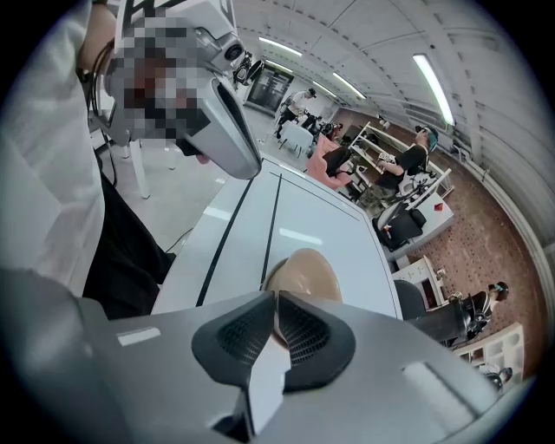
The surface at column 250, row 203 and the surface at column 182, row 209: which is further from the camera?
the surface at column 182, row 209
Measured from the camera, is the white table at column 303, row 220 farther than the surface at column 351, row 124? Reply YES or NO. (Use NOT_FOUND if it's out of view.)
NO
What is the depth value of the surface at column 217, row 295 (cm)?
about 14.4 cm
